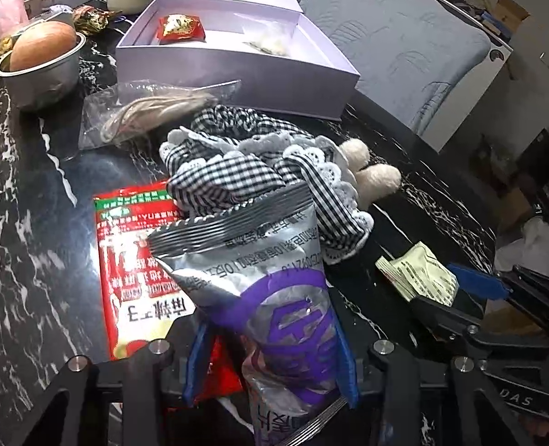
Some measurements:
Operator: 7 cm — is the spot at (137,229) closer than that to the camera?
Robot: no
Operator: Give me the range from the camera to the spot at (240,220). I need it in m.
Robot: around 0.085 m
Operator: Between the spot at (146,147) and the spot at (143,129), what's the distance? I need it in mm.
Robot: around 18 mm
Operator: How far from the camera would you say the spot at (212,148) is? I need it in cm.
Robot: around 14.4 cm
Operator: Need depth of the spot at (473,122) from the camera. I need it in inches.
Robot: around 73.1 in
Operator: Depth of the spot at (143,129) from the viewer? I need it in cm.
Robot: around 17.6 cm
